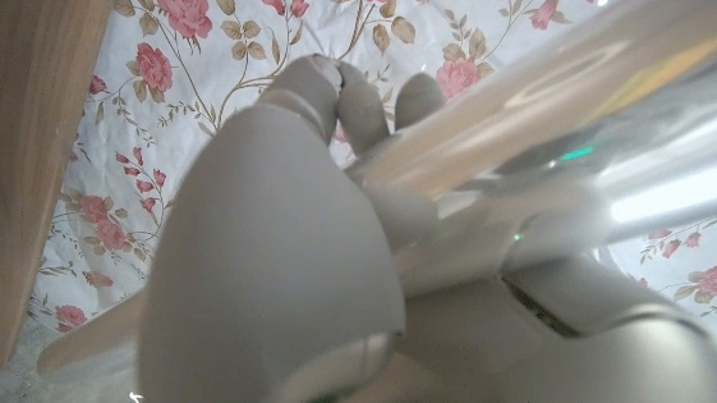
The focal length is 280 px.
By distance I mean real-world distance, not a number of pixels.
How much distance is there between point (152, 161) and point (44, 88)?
0.412 feet

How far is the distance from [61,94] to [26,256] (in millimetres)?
285

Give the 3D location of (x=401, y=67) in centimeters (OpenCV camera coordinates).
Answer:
(4.6, -13.0, 31.1)

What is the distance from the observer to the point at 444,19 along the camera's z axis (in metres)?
0.288

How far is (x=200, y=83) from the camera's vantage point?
1.181 feet

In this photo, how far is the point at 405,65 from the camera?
310 mm

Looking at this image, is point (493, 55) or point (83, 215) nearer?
point (493, 55)

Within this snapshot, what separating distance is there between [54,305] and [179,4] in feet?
1.877

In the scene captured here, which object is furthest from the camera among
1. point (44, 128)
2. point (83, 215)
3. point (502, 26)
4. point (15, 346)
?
point (15, 346)

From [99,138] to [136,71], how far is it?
0.124 metres

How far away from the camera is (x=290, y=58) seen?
1.085ft

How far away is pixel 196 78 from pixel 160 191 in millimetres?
174

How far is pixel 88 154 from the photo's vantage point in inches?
16.50

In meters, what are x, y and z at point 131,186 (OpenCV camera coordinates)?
(-0.348, -0.021, 0.431)

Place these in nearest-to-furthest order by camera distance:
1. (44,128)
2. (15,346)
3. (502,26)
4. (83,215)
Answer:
(502,26) → (44,128) → (83,215) → (15,346)

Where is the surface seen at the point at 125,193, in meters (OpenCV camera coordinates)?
(-0.362, -0.010, 0.439)

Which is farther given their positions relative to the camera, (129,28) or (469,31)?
(129,28)

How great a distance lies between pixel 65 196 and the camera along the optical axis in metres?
0.453

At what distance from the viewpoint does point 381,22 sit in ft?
0.974

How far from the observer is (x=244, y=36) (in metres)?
0.330

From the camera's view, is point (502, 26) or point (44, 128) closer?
point (502, 26)

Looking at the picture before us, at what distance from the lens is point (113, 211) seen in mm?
458

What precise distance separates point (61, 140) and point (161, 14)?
8.01 inches
